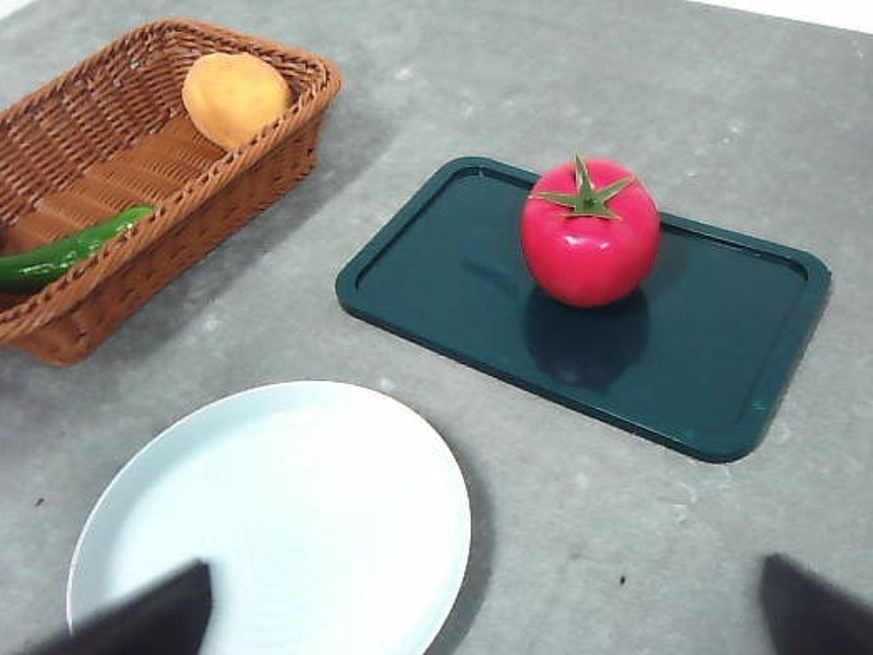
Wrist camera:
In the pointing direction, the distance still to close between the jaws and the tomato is 29.6 cm.
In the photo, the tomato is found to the right of the gripper.
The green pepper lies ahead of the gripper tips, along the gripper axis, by 34.6 cm.
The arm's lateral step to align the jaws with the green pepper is 26.5 cm to the left.
